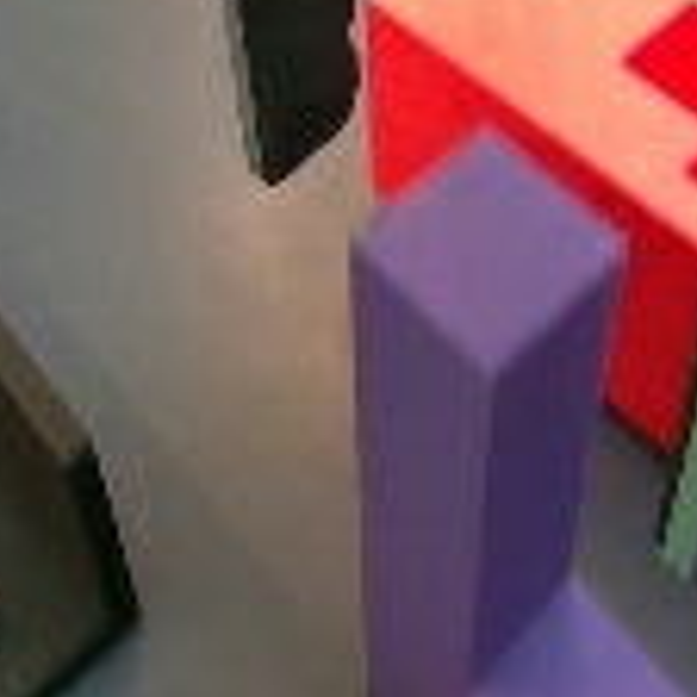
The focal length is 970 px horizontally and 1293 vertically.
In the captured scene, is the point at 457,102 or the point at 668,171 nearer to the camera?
the point at 668,171

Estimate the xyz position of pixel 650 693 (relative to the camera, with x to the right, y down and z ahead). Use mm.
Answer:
(57, 49, 175)

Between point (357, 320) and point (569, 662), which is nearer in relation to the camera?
point (357, 320)

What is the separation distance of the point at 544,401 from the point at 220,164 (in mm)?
196

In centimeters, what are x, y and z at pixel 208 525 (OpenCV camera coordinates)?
(-3.5, 3.4, 24.5)

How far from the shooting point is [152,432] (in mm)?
263

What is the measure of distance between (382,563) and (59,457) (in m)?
0.07

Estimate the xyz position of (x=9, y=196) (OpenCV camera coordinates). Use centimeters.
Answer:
(-10.5, -3.5, 31.8)

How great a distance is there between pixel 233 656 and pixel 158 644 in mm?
18

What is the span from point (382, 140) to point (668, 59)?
8.3 centimetres

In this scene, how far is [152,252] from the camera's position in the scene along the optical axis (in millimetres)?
301

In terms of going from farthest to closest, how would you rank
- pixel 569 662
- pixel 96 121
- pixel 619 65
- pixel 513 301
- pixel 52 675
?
pixel 96 121, pixel 619 65, pixel 52 675, pixel 569 662, pixel 513 301

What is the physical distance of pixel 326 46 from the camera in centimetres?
14.9

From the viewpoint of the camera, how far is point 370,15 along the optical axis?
0.27 meters

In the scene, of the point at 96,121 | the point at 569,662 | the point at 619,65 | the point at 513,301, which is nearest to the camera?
the point at 513,301

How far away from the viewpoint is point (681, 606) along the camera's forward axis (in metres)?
0.23

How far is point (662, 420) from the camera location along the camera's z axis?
9.54 inches

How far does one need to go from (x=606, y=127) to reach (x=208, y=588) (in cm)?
12.8

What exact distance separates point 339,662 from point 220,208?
12.9 cm

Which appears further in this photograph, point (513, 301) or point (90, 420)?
point (90, 420)

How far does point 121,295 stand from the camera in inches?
11.49

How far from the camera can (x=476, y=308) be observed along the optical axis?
0.14 meters

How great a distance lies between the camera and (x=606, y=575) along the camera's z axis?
0.757 ft
